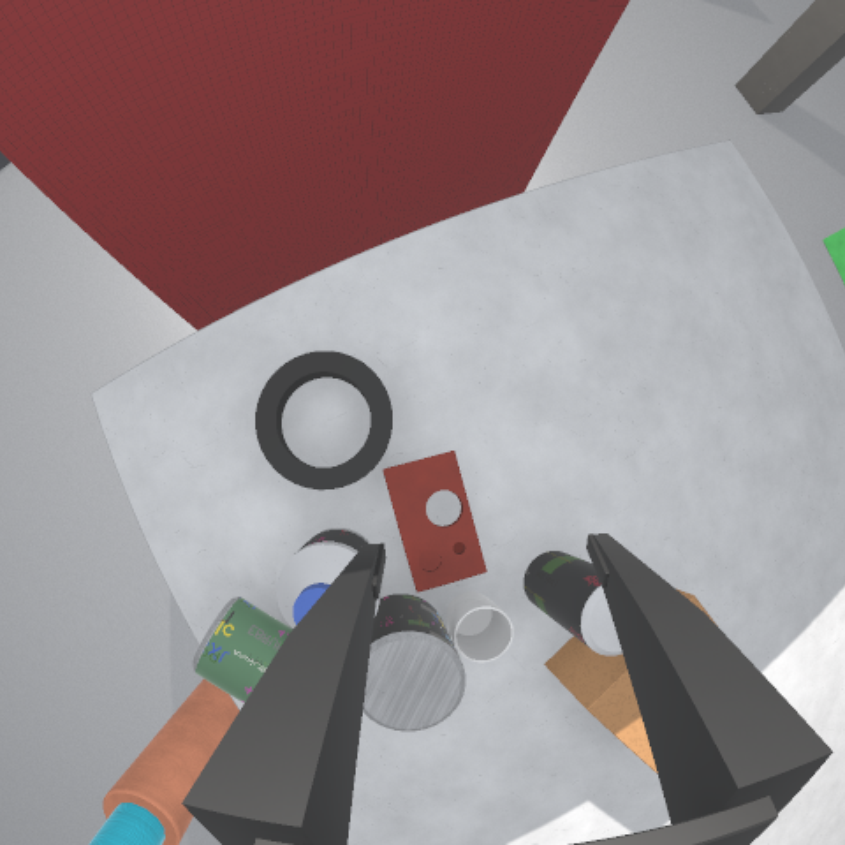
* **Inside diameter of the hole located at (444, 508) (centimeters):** 3 centimeters
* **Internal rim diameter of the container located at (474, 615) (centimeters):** 4 centimeters
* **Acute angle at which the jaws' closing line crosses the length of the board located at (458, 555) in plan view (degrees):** 77 deg
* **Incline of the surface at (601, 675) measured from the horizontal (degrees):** 90 deg
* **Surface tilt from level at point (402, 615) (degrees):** 90 deg
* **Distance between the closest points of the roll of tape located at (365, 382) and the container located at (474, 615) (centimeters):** 13 centimeters
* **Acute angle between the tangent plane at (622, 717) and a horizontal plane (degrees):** 0 deg
